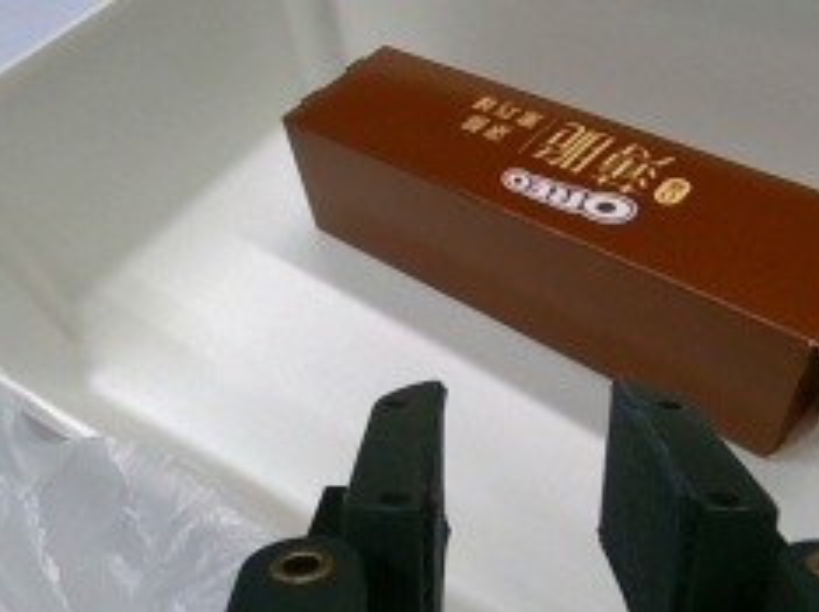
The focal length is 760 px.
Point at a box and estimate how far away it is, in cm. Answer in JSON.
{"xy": [705, 278], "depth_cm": 18.9}
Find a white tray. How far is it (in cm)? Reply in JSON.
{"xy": [180, 323], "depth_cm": 26.9}
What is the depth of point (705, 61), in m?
0.243
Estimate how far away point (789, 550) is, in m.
0.074
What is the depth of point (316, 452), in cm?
23.3
